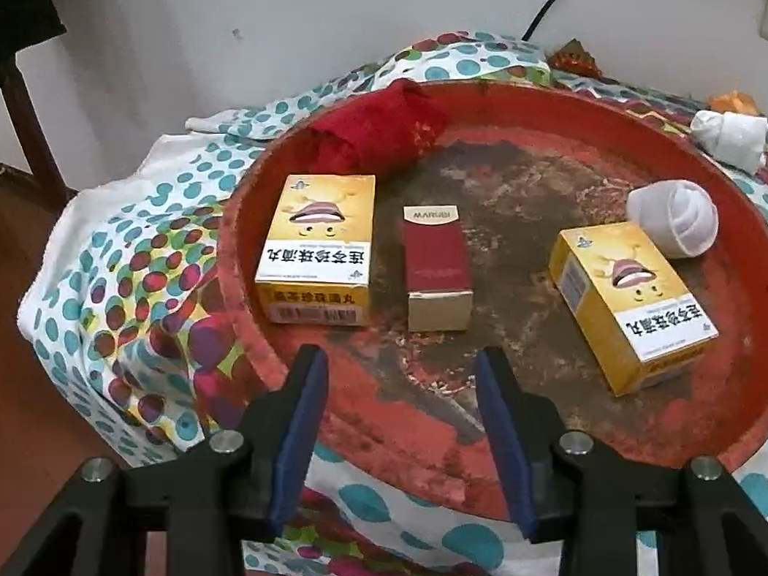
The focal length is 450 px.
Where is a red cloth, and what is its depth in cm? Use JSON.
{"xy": [379, 130], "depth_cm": 26.0}
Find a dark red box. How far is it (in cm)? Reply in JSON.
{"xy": [435, 265], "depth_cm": 20.2}
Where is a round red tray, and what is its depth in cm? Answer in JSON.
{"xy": [766, 243], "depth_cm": 20.9}
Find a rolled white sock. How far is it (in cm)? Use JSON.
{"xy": [675, 218], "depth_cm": 22.2}
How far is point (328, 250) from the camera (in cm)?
20.6
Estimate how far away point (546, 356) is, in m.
0.199
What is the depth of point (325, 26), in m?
0.587
